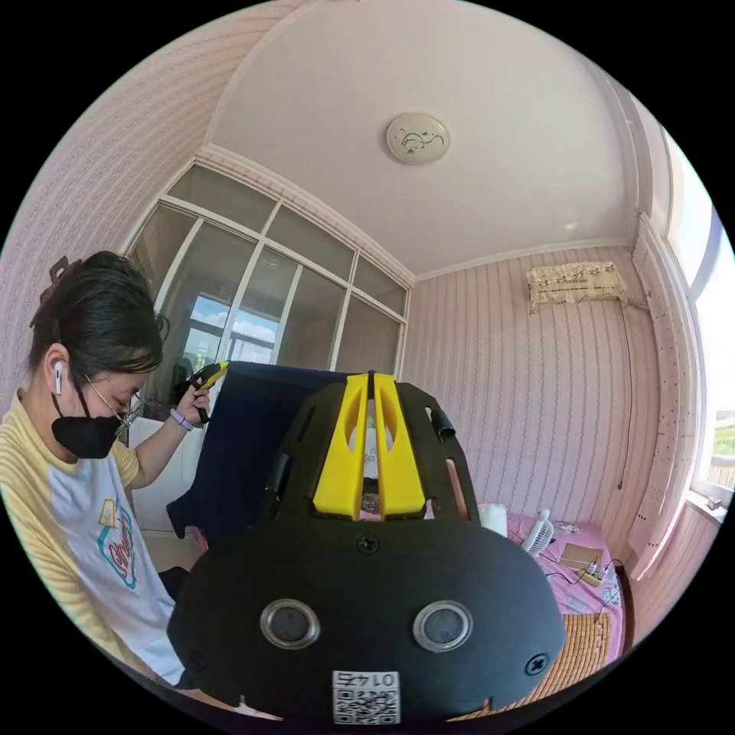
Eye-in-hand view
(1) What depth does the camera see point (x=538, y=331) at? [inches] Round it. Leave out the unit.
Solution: 59
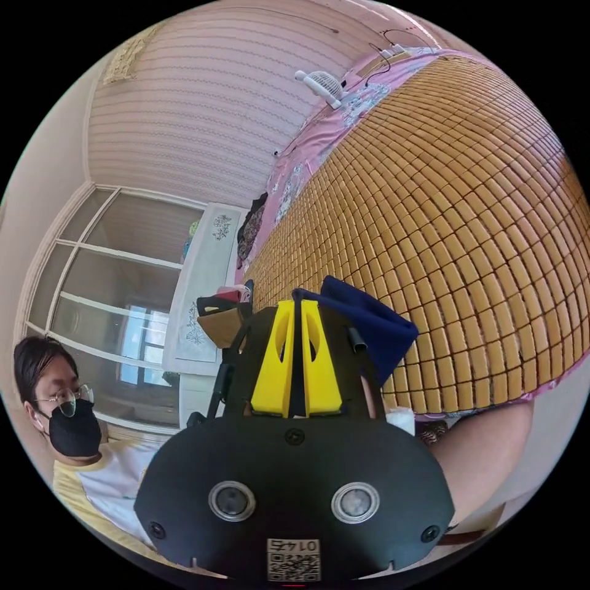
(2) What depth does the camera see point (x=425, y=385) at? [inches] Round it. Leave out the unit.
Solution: 7
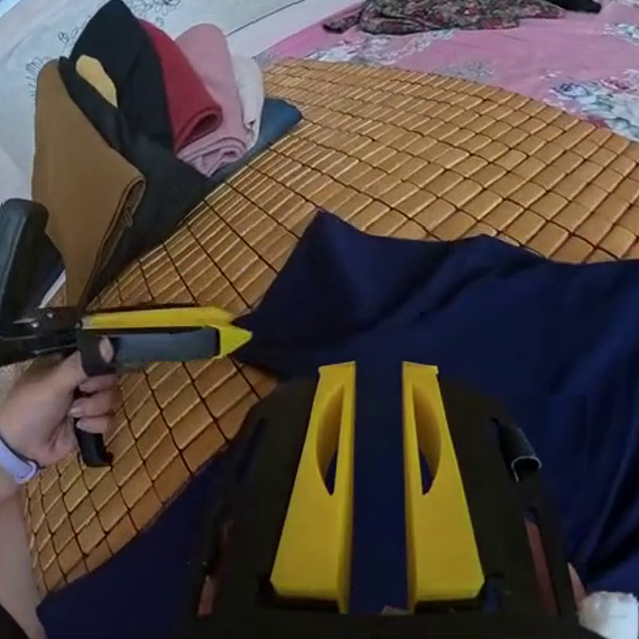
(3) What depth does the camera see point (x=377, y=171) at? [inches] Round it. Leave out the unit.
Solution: 15
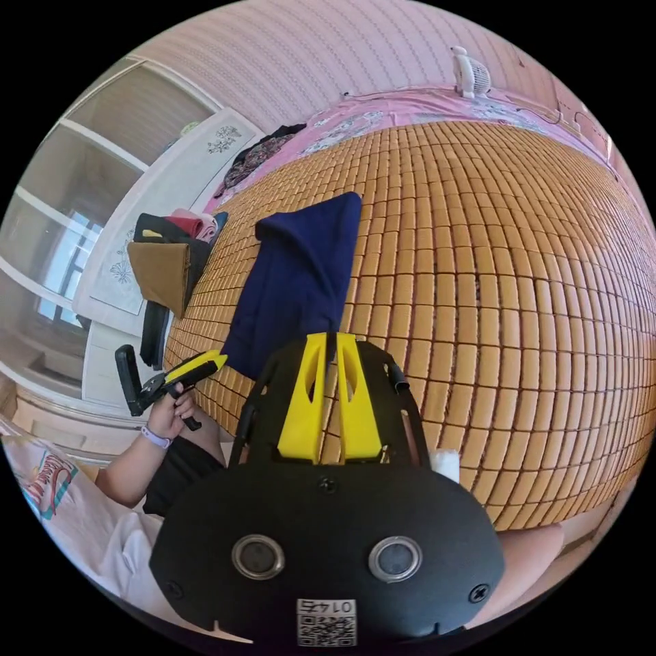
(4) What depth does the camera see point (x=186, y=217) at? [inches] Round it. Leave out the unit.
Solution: 20
